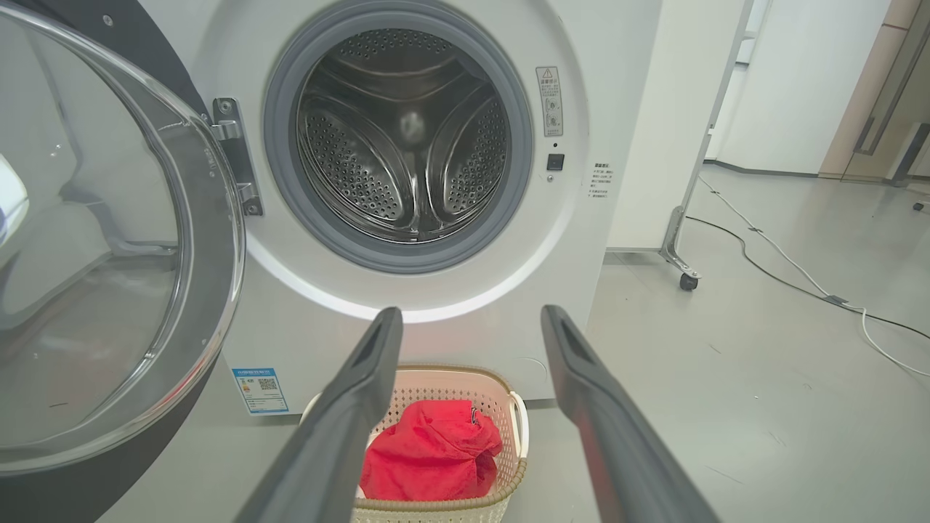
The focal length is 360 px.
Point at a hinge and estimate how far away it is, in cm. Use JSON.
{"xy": [227, 129], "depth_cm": 38.7}
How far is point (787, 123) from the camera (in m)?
2.70
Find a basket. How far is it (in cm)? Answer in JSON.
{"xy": [424, 382], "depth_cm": 57.2}
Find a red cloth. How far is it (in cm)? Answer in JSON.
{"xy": [431, 455], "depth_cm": 48.4}
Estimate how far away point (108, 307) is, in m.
0.26
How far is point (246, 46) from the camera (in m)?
0.36
